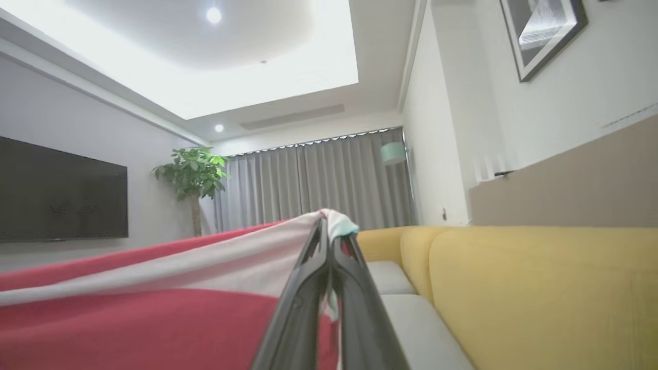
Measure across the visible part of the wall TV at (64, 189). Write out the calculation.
Physical span ≈ 70.8 cm
Edges: (64, 151), (64, 240)
Span in pixels = 240 - 151 = 89 px
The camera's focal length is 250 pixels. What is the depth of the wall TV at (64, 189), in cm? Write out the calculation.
Distance = focal length × physical span / span in pixels = 250 × 70.8 / 89 = 198.9 cm
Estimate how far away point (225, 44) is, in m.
2.196
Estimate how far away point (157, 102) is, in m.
2.753
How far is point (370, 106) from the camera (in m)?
3.459
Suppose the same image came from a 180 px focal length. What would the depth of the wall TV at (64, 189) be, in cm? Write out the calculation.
Distance = focal length × physical span / span in pixels = 180 × 70.8 / 89 = 143.2 cm
